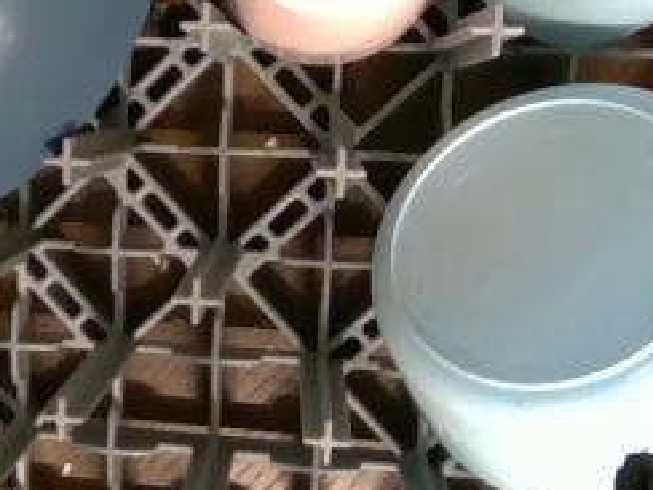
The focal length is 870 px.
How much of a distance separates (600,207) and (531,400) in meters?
0.05

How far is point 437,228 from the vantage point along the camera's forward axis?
0.25 metres

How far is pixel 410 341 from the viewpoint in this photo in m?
0.24

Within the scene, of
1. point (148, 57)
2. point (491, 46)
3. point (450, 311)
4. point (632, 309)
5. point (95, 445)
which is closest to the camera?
point (632, 309)

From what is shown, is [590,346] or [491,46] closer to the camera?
[590,346]

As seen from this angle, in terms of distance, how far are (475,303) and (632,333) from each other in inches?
1.48

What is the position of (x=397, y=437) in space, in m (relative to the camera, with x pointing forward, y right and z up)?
(0.333, 0.024, -0.071)

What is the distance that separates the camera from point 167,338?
327mm

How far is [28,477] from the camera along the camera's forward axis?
33.9 centimetres

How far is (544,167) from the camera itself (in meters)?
0.24

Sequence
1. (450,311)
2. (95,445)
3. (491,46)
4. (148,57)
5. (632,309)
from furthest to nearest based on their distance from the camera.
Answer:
(95,445)
(148,57)
(491,46)
(450,311)
(632,309)

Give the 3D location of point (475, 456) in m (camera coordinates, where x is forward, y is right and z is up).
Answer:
(0.243, 0.038, -0.056)

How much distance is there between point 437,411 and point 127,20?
0.442ft

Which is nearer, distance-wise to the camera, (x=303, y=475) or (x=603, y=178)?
(x=603, y=178)

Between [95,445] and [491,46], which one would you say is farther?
[95,445]

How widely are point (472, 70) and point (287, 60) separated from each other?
64 mm

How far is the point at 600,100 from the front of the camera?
24.4 centimetres

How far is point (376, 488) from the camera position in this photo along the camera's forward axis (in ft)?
1.12

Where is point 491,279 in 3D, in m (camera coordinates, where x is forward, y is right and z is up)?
(0.235, 0.041, -0.009)

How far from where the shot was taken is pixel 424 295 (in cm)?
24.3

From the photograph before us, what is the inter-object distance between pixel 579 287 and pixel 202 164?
0.15m

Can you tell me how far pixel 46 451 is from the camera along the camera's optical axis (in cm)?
33.7
